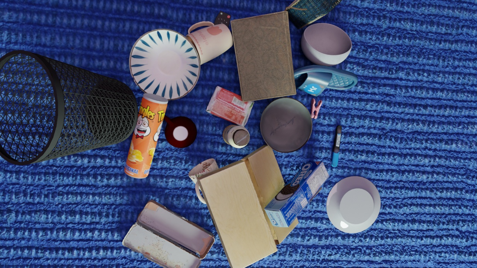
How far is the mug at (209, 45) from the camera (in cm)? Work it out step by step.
Opposite edges: (195, 45), (229, 30)
Actual size: about 9.9 cm
Size in the image = sqrt((229 - 195)^2 + (45 - 30)^2) = 37 px
Focal length: about 340 px
Depth = focal length * actual size / size in the image = 340 * 9.9 / 37 = 91.0 cm
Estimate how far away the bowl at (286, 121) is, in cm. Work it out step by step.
Opposite edges: (286, 97), (286, 152)
Actual size: about 15.4 cm
Size in the image = 152 - 97 = 55 px
Depth = focal length * actual size / size in the image = 340 * 15.4 / 55 = 95.2 cm
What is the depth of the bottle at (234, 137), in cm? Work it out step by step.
Opposite edges: (222, 136), (249, 136)
Actual size: about 7.0 cm
Size in the image = 249 - 222 = 27 px
Depth = focal length * actual size / size in the image = 340 * 7.0 / 27 = 88.1 cm
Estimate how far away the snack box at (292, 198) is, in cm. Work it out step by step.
Opposite edges: (324, 165), (271, 223)
Actual size: about 21.0 cm
Size in the image = sqrt((324 - 271)^2 + (223 - 165)^2) = 79 px
Depth = focal length * actual size / size in the image = 340 * 21.0 / 79 = 90.4 cm
